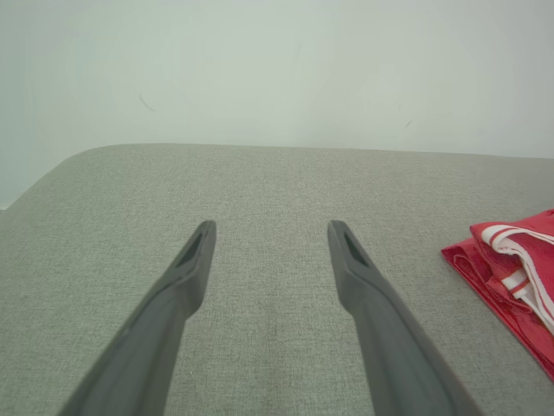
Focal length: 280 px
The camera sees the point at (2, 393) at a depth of 16.8 cm.
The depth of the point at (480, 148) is 67.7 cm.
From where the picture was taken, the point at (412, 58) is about 55.2 cm away.
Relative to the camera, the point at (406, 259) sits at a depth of 26.4 cm.
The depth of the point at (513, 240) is 22.1 cm.
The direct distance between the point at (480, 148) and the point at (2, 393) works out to 87.2 cm.
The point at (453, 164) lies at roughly 44.1 cm from the camera.
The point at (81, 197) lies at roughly 32.5 cm from the camera.
